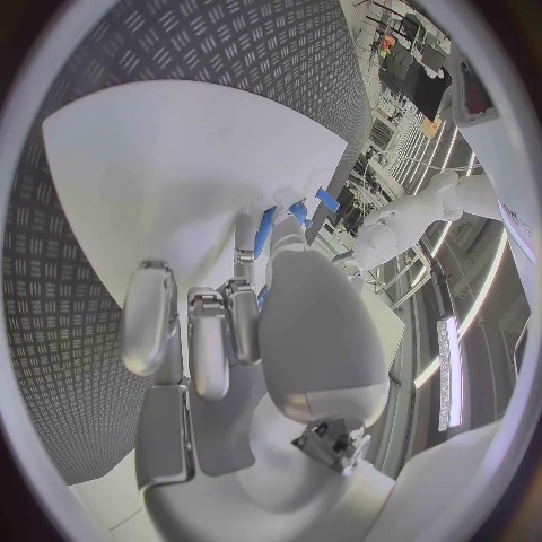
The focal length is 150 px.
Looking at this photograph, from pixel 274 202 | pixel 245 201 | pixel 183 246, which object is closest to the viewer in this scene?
pixel 183 246

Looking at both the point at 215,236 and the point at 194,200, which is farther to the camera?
the point at 215,236

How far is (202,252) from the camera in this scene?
105 mm

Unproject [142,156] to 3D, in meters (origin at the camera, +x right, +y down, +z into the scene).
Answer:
(-0.047, -0.035, 0.041)

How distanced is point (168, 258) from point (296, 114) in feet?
0.411

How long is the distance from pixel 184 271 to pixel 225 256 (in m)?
0.042

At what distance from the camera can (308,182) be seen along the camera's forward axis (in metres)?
0.195

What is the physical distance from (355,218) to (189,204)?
2.054m

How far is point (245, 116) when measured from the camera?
6.7 centimetres

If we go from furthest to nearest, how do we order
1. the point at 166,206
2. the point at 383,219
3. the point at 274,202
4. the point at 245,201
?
1. the point at 383,219
2. the point at 274,202
3. the point at 245,201
4. the point at 166,206

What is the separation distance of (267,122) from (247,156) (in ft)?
0.074

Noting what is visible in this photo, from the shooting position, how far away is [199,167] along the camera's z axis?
0.066m

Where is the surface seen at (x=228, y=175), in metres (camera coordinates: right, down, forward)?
(-0.022, -0.046, 0.084)

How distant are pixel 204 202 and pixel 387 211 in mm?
425

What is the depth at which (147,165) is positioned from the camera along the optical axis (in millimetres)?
45

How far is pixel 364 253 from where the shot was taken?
0.348 m

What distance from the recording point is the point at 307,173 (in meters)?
0.174

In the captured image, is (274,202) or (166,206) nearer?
(166,206)

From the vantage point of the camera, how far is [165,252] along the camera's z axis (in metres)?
0.077

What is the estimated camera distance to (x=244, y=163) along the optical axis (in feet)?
0.288

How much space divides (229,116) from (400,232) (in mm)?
422

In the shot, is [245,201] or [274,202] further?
[274,202]

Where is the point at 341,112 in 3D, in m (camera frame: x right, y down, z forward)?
(0.105, -0.175, 0.151)
